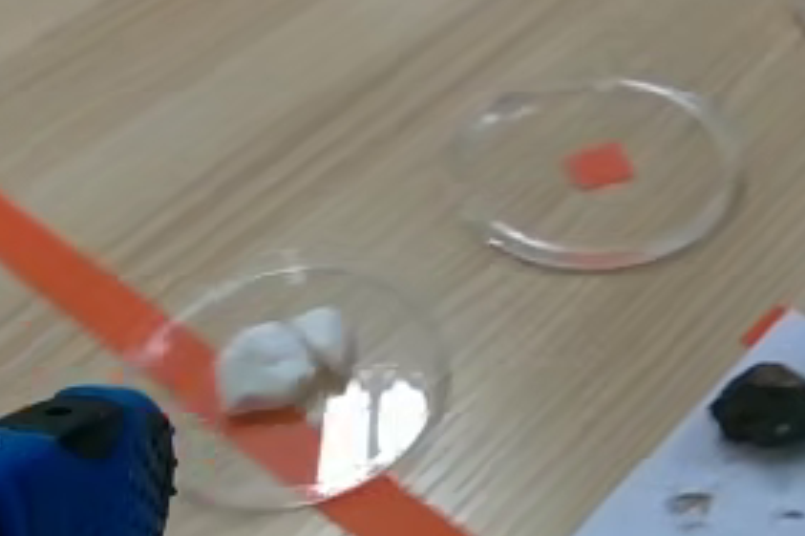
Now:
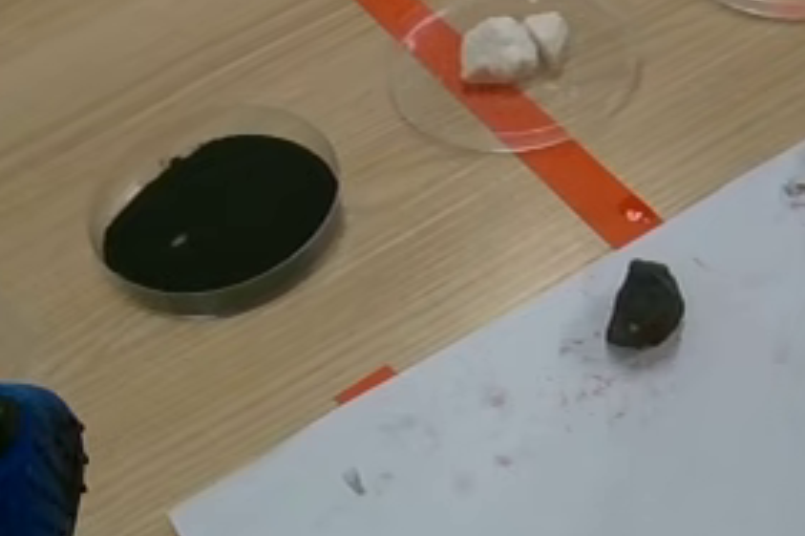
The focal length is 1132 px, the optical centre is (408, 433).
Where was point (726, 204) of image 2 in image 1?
out of view
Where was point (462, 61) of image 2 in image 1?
[220, 387]
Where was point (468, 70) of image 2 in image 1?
[230, 399]
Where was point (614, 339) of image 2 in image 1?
out of view
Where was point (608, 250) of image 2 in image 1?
out of view
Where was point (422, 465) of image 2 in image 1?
out of view
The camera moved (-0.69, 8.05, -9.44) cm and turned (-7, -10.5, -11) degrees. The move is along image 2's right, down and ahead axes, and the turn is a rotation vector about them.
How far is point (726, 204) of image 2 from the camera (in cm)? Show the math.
Match in image 1: out of view, so can't triangulate
Depth by eye ≈ 36.4 cm
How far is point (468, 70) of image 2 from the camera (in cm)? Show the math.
Match in image 1: (230, 399)
Lens distortion: small
Without the rotation = (230, 399) rotated by (7, 10.5, 11) degrees = (460, 247)
Parallax in y = 247 − 70 = 177 px
Pixels from centre = 247 − 433 = -186 px
Depth = (focal length × move down − pixels from centre × move ahead) / parallax = (1132 × 8.05 − (-186) × (-9.44)) / 177 = (9112.6 − 1755.84) / 177 = 7356.76 / 177 = 41.6 cm
